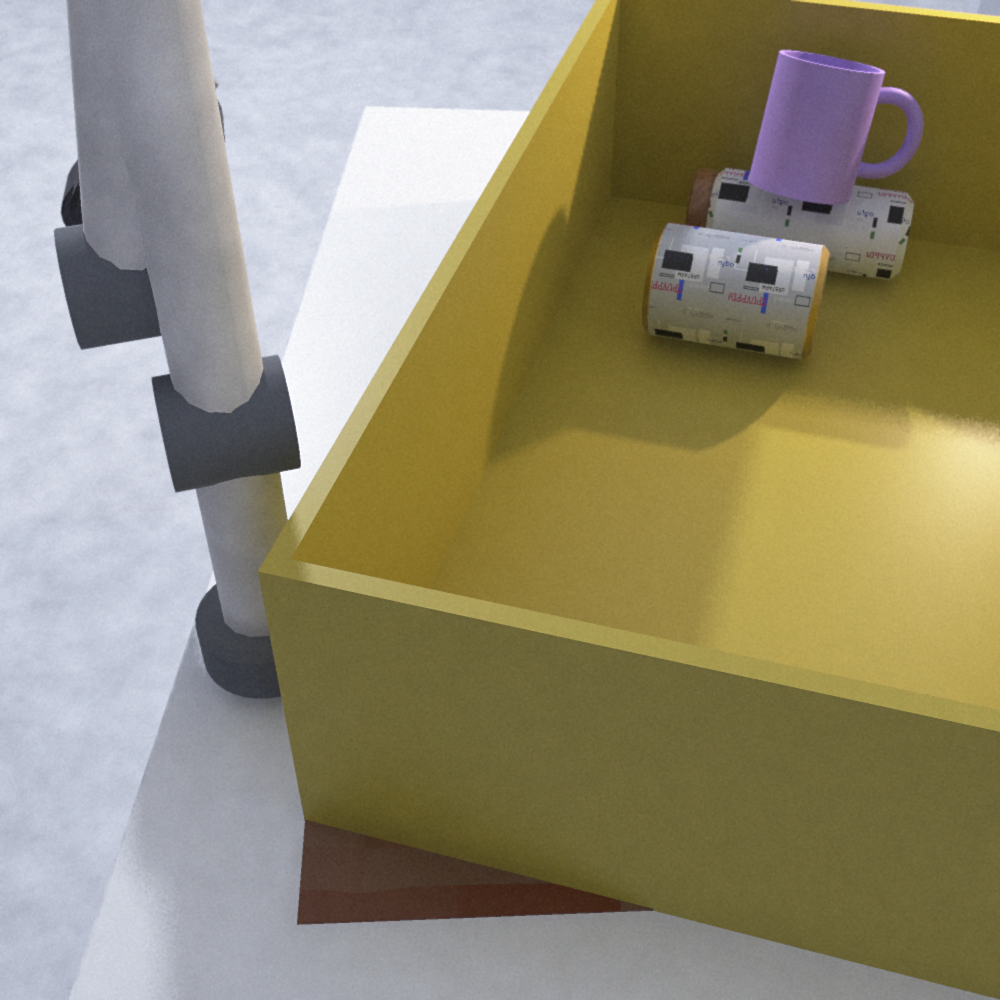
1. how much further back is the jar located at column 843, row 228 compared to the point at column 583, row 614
about 195 mm
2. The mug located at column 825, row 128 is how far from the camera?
about 871 mm
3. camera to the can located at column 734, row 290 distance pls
about 862 mm
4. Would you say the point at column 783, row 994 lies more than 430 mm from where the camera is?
yes
